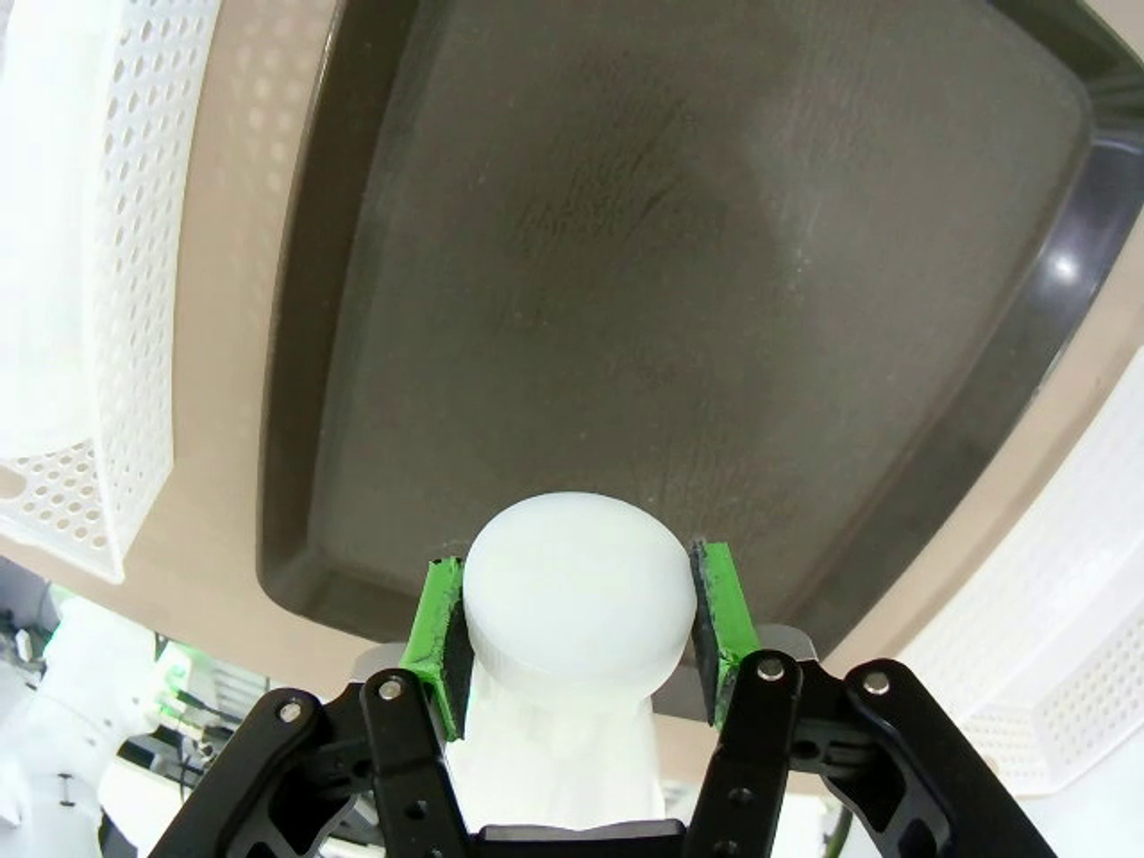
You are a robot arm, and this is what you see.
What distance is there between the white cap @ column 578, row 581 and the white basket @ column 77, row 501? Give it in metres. roughly 0.274 metres
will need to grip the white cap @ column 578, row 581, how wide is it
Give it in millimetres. roughly 48 millimetres
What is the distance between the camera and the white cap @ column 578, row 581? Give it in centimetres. roughly 13.4 centimetres
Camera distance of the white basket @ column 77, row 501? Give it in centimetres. roughly 25.4 centimetres
